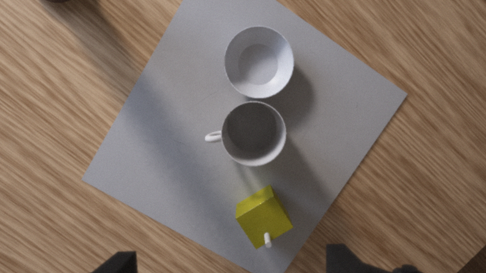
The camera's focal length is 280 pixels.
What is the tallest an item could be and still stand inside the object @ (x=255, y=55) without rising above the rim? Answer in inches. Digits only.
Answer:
1.0
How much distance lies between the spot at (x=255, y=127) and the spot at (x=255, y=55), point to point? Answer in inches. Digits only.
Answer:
4.8
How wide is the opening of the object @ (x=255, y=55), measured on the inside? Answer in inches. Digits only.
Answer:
4.3
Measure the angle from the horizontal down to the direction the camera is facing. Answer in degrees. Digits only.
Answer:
83
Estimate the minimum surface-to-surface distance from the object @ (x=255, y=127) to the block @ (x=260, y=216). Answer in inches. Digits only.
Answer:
2.5
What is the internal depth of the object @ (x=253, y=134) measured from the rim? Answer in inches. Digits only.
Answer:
4.1
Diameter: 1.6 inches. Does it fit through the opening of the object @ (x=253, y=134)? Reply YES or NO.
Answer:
YES
